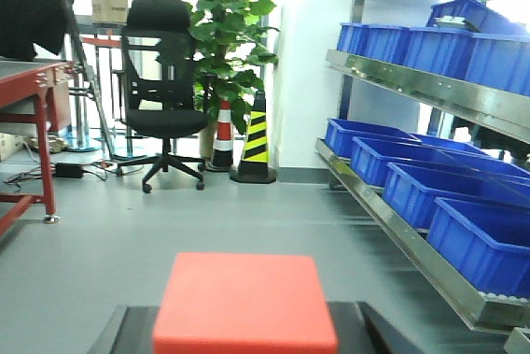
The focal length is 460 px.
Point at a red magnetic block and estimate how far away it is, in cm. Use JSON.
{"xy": [245, 341], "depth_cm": 7.9}
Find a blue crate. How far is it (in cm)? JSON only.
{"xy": [485, 240], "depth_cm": 129.4}
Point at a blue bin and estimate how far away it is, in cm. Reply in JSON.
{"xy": [438, 50], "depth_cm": 164.3}
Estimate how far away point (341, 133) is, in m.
2.565
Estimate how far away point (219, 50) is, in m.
3.420
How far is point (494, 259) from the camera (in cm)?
128.8
